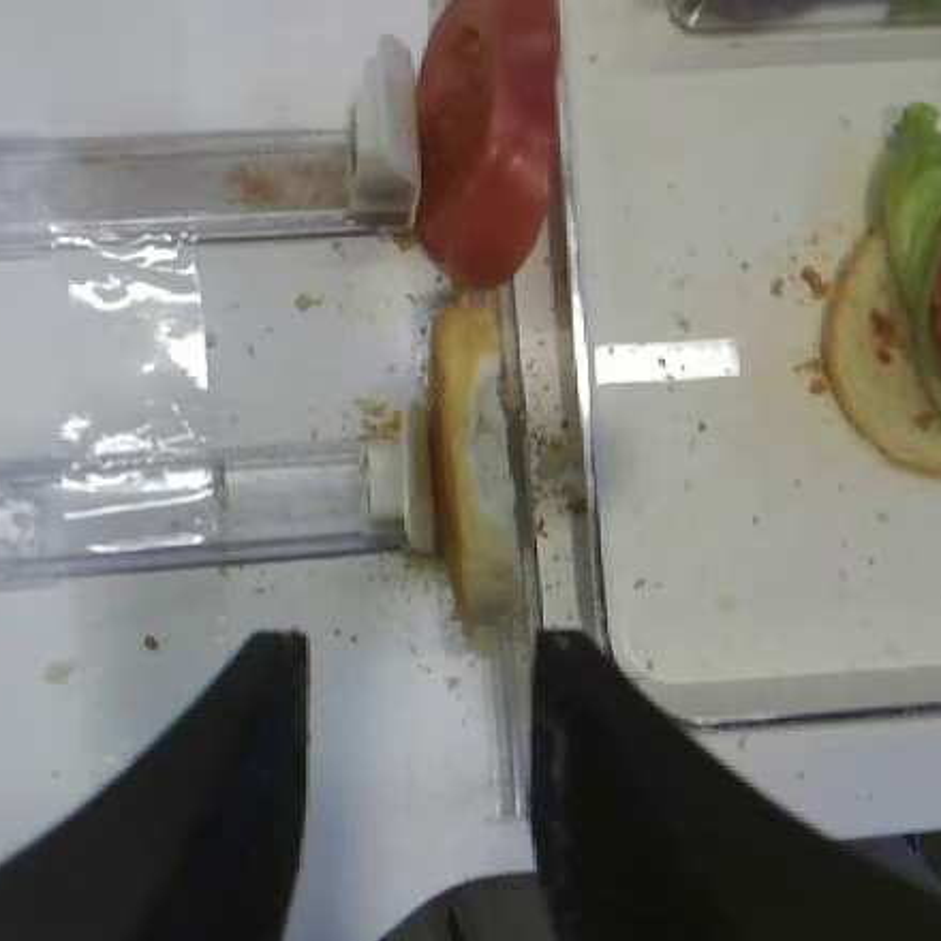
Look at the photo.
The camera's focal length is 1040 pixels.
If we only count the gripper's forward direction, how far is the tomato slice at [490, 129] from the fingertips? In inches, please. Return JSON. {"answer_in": 7.8}
